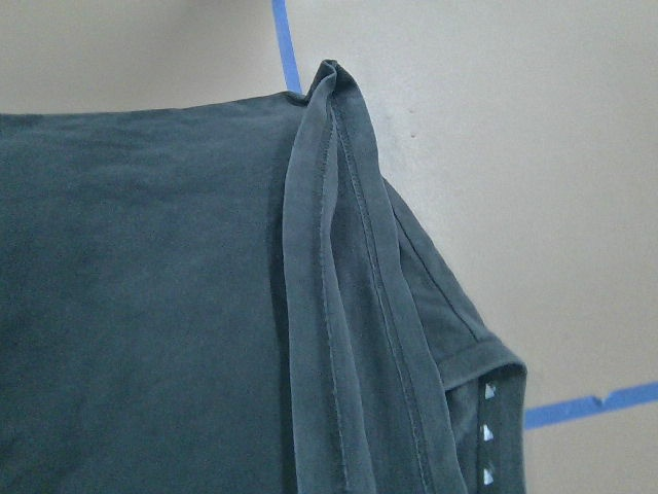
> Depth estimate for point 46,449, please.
0.22 meters.
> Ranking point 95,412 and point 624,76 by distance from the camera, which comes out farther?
Point 624,76.
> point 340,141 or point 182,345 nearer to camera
Point 182,345.
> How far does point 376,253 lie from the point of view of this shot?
0.28 meters.
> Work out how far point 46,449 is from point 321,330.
0.14 meters.
